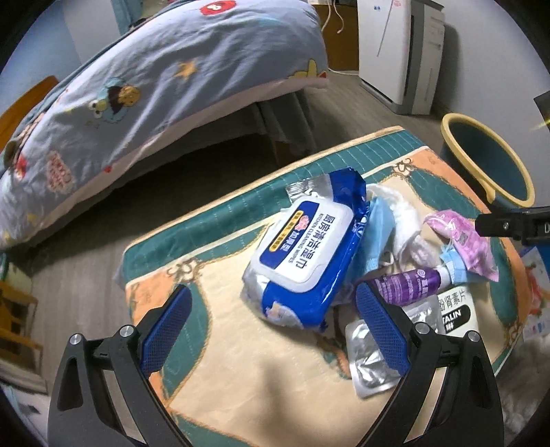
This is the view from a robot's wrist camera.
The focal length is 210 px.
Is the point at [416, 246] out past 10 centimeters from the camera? yes
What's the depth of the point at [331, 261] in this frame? roughly 15.4 centimeters
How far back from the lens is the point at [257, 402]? roughly 14.6 centimeters
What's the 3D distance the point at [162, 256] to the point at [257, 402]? roughly 20.1 centimeters
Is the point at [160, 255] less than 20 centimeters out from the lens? no
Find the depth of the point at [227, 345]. roughly 18.1 centimeters
